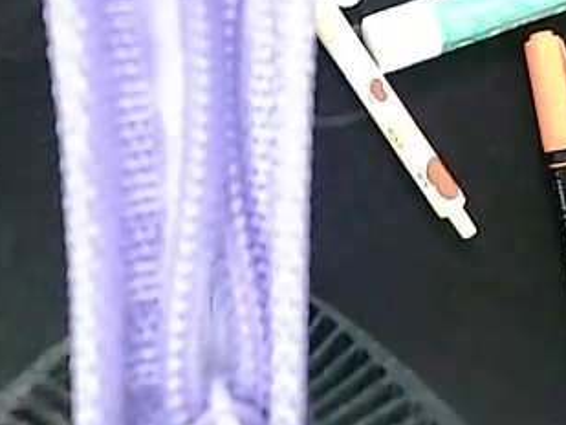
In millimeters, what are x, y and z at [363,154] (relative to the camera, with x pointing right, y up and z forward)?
(27, 19, 277)

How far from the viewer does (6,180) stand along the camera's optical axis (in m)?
0.264

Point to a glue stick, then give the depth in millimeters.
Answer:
[484, 6], 267 millimeters

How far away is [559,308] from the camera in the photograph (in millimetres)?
287

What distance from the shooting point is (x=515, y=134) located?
11.17 inches

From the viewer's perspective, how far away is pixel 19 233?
0.265 metres

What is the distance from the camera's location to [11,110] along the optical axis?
264mm

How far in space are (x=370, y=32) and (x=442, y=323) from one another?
0.329ft

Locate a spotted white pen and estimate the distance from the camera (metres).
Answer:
(398, 130), 0.274 metres

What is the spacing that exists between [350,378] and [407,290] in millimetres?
176

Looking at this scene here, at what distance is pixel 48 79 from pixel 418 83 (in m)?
0.122

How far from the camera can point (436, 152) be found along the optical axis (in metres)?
0.281

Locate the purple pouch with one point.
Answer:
(182, 123)

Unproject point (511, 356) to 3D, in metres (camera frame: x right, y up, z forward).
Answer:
(0.078, -0.049, 0.286)

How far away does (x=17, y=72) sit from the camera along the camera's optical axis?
0.865 feet

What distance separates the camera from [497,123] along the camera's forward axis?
0.283m

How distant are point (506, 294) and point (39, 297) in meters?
0.155
